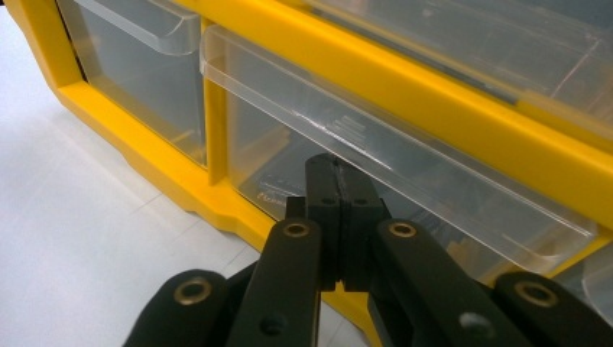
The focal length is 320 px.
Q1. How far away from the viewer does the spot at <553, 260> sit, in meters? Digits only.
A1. 0.062

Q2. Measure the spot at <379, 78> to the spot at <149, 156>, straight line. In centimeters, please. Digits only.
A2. 13.5

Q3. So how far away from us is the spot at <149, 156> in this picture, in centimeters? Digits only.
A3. 16.4

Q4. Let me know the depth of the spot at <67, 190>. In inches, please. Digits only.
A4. 6.7

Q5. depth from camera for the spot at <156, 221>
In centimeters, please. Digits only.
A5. 16.7

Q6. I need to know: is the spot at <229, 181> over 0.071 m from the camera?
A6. Yes

